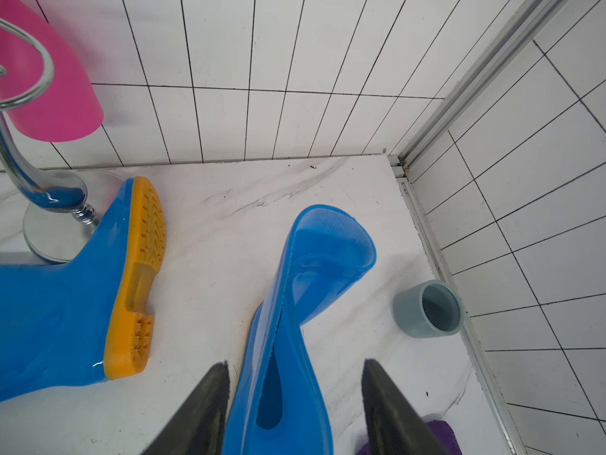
Reaching the purple cloth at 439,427 means the fingers travel 20.5 centimetres to the right, 31.8 centimetres down and 15.3 centimetres forward.
Relative to the end effector, the ridged orange sole at 130,323 falls on the left.
The remaining forward travel before the fingers are even with the ridged orange sole at 130,323 is 15.4 centimetres.
Relative to my fingers, the grey-blue cup is on my right.
